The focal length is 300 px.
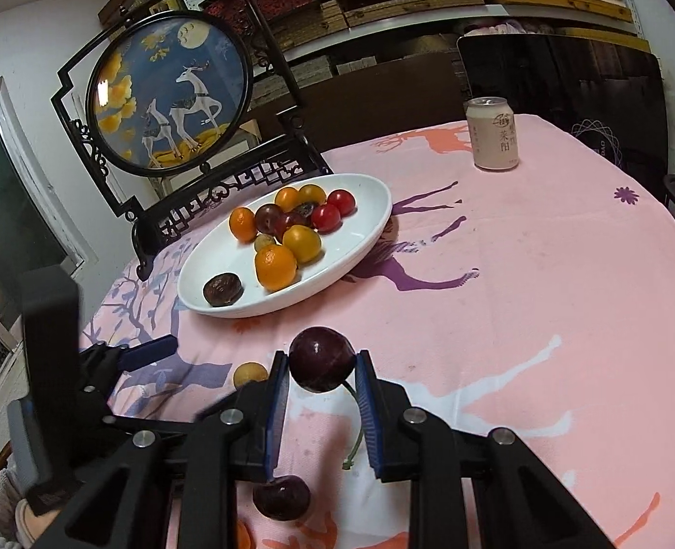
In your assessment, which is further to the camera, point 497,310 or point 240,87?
point 240,87

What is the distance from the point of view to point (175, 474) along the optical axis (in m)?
0.059

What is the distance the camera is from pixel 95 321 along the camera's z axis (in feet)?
1.326

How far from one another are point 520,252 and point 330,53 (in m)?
1.158

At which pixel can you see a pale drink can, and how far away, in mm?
(494, 133), 297 mm

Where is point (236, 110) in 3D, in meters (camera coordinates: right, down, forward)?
(-0.165, -0.277, 0.426)

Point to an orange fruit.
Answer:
(244, 539)

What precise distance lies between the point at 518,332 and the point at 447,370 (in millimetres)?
54

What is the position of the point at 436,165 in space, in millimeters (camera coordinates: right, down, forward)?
(142, -155, 390)

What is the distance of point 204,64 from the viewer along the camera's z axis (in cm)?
36.5

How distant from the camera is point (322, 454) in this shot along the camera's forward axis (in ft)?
0.499

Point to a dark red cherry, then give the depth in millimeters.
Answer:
[322, 359], 115 millimeters

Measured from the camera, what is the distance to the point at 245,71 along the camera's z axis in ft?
1.288

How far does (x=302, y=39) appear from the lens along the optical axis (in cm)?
86.7

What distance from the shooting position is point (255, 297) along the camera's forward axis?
0.277 meters

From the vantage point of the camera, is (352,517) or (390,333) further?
(390,333)

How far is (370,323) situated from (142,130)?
48.6 cm

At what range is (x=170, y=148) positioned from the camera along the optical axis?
1.382 feet

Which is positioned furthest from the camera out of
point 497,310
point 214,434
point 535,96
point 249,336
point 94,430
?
point 535,96

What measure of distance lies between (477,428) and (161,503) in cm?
14.9
